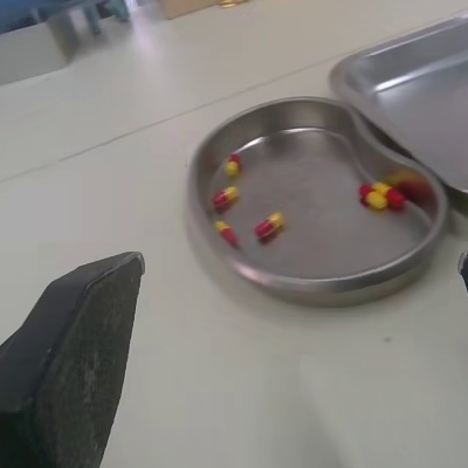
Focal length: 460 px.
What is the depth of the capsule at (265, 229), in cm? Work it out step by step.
Physical span ≈ 1.6 cm
Edges: (257, 236), (282, 217)
Span in pixels = √((282 − 257)² + (236 − 217)²) = 31 px
Distance = focal length × physical span / span in pixels = 460 × 1.6 / 31 = 23.7 cm
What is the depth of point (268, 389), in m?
0.177
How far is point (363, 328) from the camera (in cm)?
18.9
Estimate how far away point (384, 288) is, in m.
0.186
